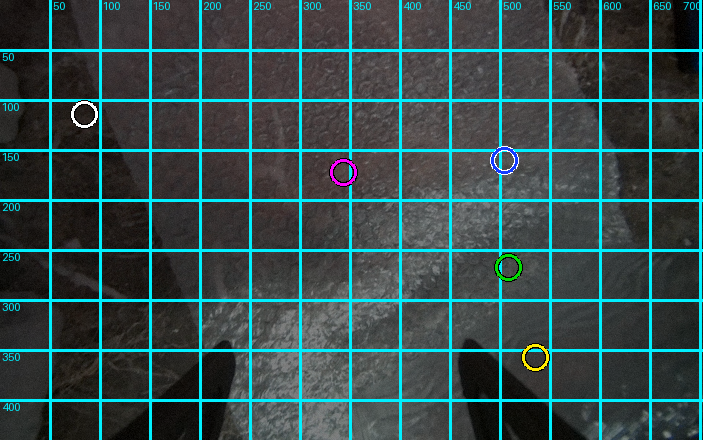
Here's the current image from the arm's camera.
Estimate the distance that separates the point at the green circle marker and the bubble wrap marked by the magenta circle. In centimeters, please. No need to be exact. 14
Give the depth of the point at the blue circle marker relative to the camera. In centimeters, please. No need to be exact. 18
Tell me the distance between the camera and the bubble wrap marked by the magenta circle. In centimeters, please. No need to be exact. 16
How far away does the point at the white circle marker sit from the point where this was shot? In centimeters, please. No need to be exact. 14
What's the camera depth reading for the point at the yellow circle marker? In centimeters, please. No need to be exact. 18
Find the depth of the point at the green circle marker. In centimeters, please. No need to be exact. 18
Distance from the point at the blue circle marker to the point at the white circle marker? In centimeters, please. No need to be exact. 27
